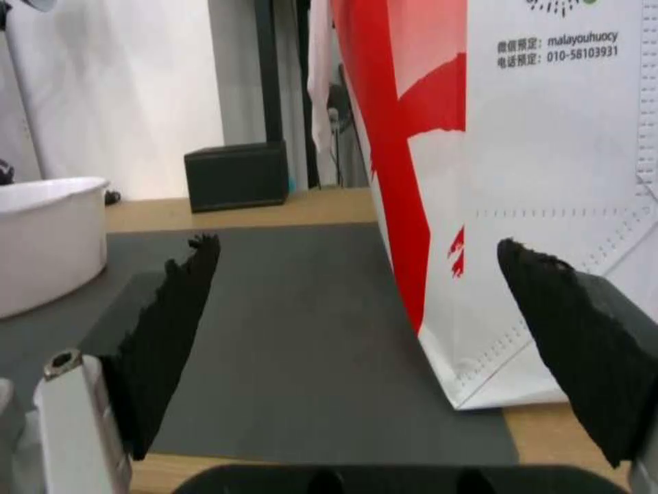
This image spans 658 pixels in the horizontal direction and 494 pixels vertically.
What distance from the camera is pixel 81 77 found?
0.86 m

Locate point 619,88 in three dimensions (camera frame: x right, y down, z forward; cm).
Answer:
(14.8, -6.0, 16.8)

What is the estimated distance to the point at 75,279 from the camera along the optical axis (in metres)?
0.41

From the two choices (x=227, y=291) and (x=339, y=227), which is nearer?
(x=227, y=291)

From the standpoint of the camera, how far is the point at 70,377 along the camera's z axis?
0.06 meters

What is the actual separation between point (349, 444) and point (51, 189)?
56.1 cm

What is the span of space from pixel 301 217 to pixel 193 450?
1.425 ft

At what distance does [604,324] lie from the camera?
7.8 centimetres

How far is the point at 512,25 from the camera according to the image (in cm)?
17.2

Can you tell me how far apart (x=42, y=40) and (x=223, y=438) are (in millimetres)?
1041

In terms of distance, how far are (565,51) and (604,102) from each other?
28 millimetres

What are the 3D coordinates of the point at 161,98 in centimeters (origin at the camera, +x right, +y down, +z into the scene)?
(-42.2, -28.0, 83.5)

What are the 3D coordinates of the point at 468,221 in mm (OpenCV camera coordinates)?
(80, -11, 192)

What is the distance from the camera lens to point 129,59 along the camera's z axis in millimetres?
828

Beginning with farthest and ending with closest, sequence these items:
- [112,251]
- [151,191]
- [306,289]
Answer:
[151,191]
[112,251]
[306,289]

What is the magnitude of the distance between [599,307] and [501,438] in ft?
0.49

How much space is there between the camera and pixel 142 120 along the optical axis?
0.85m

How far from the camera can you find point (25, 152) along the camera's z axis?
0.89 meters

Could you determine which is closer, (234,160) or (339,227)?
(339,227)

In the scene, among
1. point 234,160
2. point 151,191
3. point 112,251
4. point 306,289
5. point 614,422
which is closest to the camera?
point 614,422

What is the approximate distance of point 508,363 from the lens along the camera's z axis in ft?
0.67

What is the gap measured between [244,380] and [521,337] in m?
0.20

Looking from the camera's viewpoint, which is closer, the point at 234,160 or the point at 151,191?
the point at 234,160
